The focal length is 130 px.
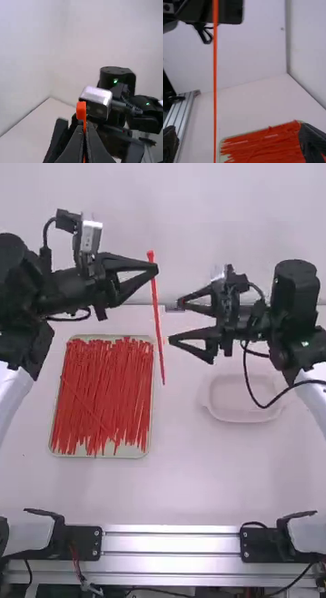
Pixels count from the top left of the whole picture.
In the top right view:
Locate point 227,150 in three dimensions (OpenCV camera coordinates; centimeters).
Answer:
(-6.5, 27.5, 51.8)

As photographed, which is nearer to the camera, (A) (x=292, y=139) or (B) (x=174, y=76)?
(A) (x=292, y=139)

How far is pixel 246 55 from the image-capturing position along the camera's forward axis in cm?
84.6

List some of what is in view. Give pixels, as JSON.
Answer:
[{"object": "tie", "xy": [215, 85]}]

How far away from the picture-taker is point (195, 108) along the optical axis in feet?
2.569

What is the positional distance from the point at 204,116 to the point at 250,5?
2.136 feet

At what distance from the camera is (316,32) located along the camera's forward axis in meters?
0.611

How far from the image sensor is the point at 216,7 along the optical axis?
11.3cm

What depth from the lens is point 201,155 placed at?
522mm

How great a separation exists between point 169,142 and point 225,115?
0.627m

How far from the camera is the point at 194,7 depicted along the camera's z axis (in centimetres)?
10.9

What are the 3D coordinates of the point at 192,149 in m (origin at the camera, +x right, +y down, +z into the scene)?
(-0.221, 0.290, 0.550)

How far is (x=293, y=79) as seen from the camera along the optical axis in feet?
2.968

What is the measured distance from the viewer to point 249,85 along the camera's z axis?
0.907 meters

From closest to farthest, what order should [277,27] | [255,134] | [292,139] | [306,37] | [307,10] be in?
[292,139] → [255,134] → [307,10] → [306,37] → [277,27]

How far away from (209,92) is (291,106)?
53.9cm

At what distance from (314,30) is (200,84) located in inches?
28.09

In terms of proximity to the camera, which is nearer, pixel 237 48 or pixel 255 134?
pixel 255 134
